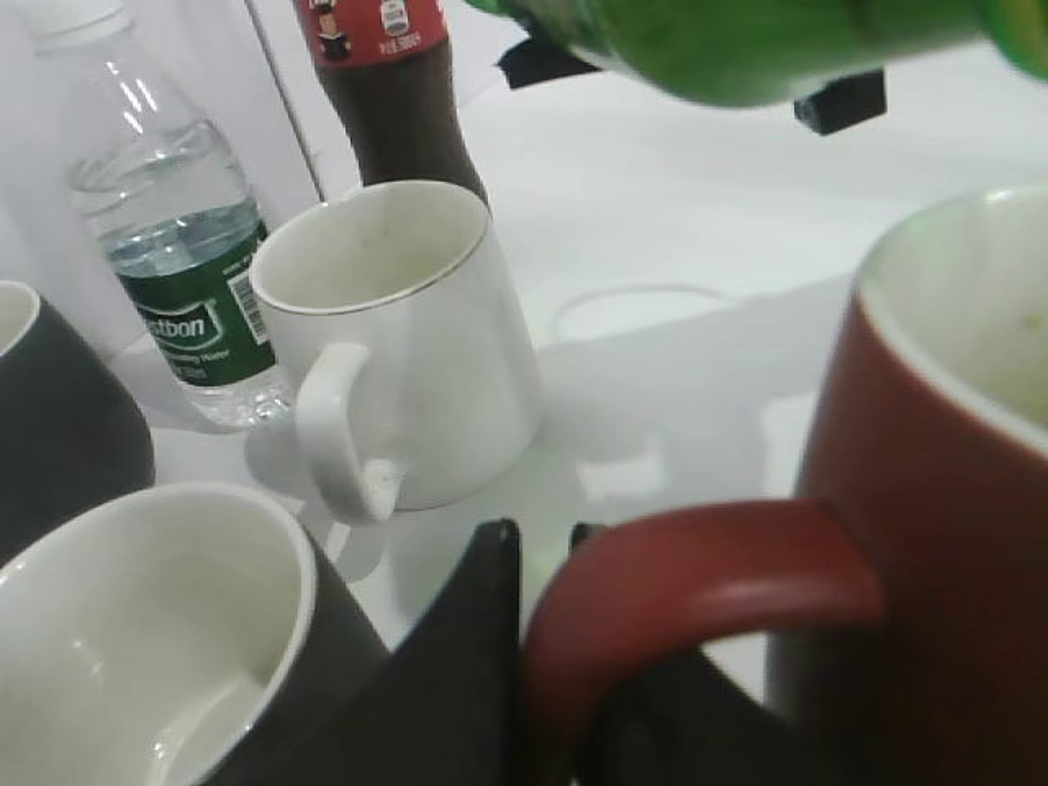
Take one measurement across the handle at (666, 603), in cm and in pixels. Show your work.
Physical span ≈ 3.2 cm
Endpoints: (525, 662), (845, 531)
Span in pixels = √((845 − 525)² + (662 − 531)²) = 346 px
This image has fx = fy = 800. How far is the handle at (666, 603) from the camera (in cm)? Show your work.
Depth = focal length × physical span ÷ span in pixels = 800 × 3.2 ÷ 346 = 7.4 cm
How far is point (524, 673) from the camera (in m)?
0.078
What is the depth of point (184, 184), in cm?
28.9
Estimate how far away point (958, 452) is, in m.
0.063
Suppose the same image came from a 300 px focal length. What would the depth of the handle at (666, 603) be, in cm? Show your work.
Depth = focal length × physical span ÷ span in pixels = 300 × 3.2 ÷ 346 = 2.8 cm
